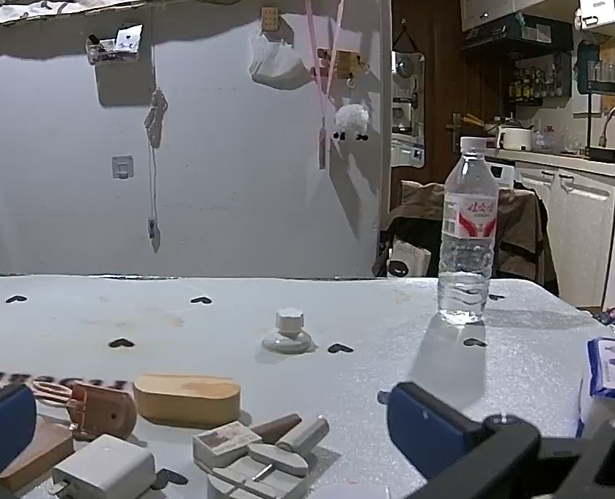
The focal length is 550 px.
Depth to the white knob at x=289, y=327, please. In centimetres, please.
Its depth is about 58.3 centimetres.
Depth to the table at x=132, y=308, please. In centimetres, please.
Its depth is about 67.7 centimetres.
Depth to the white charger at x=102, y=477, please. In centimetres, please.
Its depth is about 29.2 centimetres.
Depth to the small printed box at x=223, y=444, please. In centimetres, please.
Its depth is about 35.8 centimetres.
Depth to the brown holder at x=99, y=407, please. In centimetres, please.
Its depth is about 38.5 centimetres.
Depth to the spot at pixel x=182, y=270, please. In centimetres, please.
Its depth is about 142.3 centimetres.
